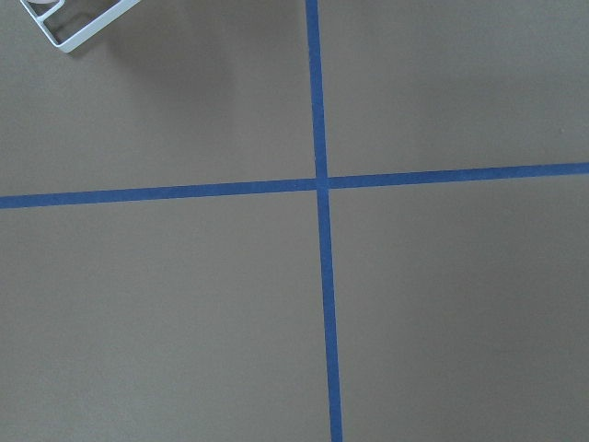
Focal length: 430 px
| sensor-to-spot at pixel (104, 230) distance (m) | 0.359 |
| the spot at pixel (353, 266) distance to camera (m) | 0.364 |
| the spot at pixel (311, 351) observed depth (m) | 0.366 |
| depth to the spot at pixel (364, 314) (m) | 0.366 |
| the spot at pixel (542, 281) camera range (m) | 0.367 |
